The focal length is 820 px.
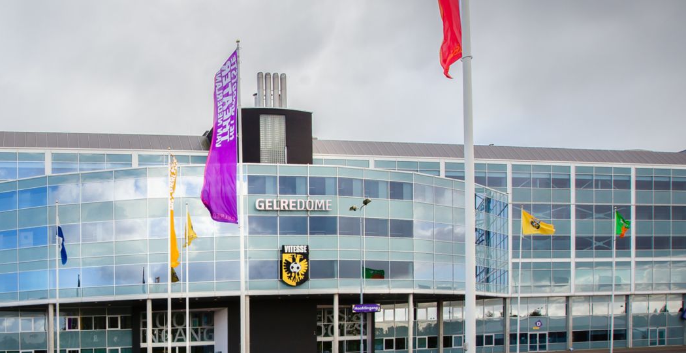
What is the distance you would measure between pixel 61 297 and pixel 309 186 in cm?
1861

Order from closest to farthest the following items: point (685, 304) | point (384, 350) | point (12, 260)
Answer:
point (12, 260) → point (384, 350) → point (685, 304)

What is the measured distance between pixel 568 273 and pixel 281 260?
1385 inches

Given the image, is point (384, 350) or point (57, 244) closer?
point (57, 244)

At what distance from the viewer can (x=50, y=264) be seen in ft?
182

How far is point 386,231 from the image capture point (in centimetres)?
5722

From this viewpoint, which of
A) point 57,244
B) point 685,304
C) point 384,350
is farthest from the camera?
point 685,304

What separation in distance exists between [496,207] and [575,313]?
17.5 metres

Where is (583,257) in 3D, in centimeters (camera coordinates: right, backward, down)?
(2262, -7870, 763)

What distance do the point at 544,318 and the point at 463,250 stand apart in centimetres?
1876

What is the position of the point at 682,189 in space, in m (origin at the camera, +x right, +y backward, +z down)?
(32.84, -81.74, 1.27)

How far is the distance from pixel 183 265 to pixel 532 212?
37081 millimetres

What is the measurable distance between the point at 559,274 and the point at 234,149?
56482 millimetres

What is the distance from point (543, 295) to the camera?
77.0 meters

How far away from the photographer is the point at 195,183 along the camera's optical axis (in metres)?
54.3

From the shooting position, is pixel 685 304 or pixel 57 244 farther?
pixel 685 304

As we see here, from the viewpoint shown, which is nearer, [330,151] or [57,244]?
[57,244]

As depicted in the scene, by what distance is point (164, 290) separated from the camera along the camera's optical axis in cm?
5327

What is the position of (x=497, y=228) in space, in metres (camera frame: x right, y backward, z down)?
(12.63, -68.23, 4.30)

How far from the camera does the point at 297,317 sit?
57874mm

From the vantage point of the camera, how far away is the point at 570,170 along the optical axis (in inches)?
3103

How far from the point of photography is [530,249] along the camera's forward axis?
252 feet

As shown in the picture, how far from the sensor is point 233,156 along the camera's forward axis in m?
27.5
